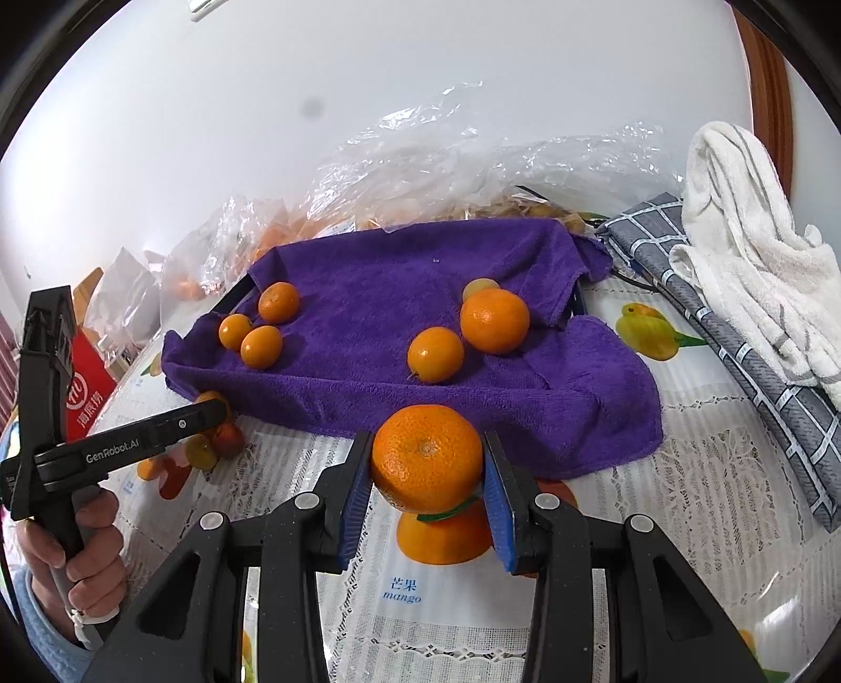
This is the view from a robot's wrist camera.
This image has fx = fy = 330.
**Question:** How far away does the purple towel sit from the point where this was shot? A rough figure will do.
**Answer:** 5 inches

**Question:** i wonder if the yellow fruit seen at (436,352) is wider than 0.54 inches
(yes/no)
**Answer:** Yes

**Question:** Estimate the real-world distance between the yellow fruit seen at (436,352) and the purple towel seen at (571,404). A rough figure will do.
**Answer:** 3 inches

